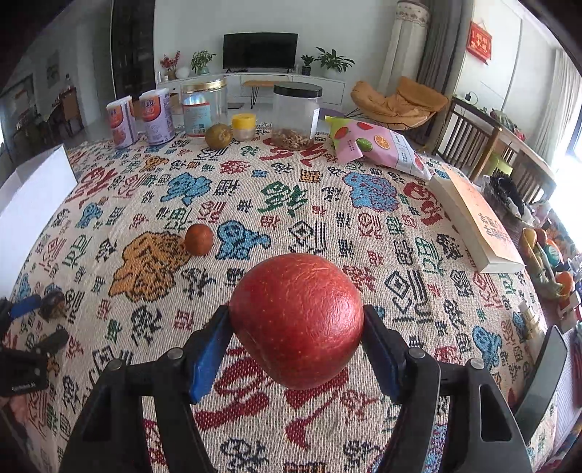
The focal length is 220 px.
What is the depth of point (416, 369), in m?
0.060
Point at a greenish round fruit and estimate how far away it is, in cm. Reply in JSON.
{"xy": [218, 136], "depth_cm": 33.3}
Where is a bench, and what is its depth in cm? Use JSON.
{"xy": [327, 204], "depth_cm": 28.4}
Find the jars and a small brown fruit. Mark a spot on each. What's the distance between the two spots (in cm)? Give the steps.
Jars: pixel (204, 106), depth ≈ 31.6 cm
Small brown fruit: pixel (198, 238), depth ≈ 19.7 cm
Gap in the image plane ≈ 25.8 cm
Depth gap = 31.6 - 19.7 = 11.9 cm
Distance = √(gap in the image plane² + depth gap²) = √(25.8² + 11.9²) = 28.4 cm
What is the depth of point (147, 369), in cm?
6.2
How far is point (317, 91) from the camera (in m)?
0.300
